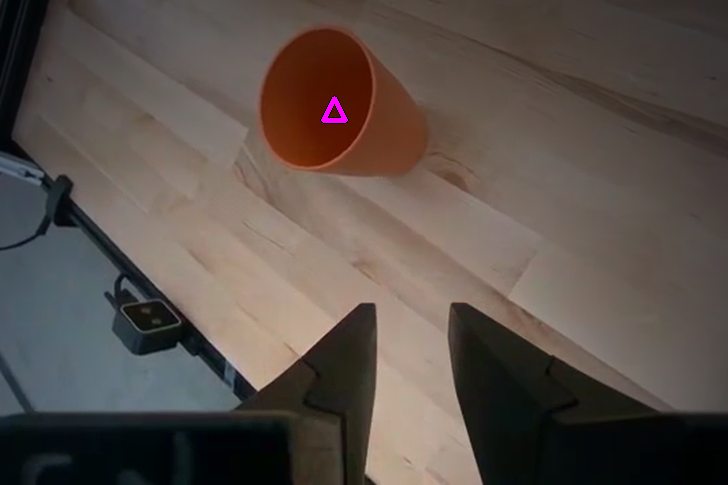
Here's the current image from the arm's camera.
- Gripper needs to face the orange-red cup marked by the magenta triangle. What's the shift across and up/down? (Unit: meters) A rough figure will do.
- left 0.04 meters, up 0.04 meters
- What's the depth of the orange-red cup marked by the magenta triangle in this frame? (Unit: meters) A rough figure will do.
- 0.30 meters
